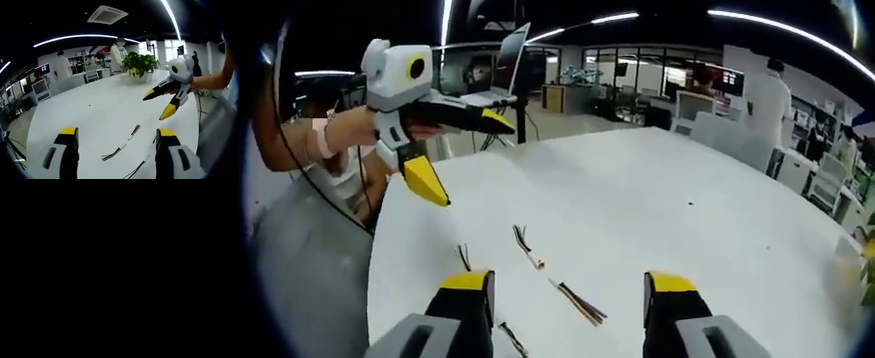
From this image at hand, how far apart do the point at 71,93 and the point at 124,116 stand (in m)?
0.668

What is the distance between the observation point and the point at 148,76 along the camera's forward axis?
724 millimetres

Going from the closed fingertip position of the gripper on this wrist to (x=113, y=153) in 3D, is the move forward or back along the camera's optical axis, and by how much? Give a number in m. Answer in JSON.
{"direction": "forward", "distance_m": 0.062}

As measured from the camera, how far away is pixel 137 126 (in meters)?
0.286

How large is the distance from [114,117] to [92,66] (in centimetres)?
311.1

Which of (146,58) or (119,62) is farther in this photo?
(119,62)

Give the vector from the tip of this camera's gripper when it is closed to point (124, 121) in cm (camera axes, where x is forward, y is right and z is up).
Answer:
(19.5, 2.8, -7.3)

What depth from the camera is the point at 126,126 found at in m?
0.294

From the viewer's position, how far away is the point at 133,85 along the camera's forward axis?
0.744 meters

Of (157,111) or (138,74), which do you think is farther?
(138,74)

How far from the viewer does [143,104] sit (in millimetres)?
429

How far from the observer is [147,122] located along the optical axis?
29.3cm

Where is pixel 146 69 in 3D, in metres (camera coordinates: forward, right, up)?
(0.698, 0.261, 0.222)

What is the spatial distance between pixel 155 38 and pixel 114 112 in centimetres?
616.2

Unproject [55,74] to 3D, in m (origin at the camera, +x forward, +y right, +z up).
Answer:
(1.955, -2.132, 0.579)

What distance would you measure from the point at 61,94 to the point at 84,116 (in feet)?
2.088

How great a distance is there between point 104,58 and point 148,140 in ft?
16.597

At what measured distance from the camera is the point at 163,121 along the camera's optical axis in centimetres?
27.7

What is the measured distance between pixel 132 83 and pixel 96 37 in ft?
17.073

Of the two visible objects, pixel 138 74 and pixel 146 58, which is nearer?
pixel 146 58

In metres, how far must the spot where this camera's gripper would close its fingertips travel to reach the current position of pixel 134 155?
0.149

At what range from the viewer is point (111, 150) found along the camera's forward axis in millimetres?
197

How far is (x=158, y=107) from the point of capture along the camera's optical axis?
1.224ft

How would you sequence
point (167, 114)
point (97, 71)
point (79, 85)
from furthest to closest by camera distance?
1. point (97, 71)
2. point (79, 85)
3. point (167, 114)

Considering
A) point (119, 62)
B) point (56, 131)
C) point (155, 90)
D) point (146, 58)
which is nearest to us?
point (155, 90)

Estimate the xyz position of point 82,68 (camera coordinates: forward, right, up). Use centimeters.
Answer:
(462.6, -242.1, 155.3)

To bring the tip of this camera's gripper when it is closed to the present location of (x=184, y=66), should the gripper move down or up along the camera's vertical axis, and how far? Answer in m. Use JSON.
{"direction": "up", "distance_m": 0.117}
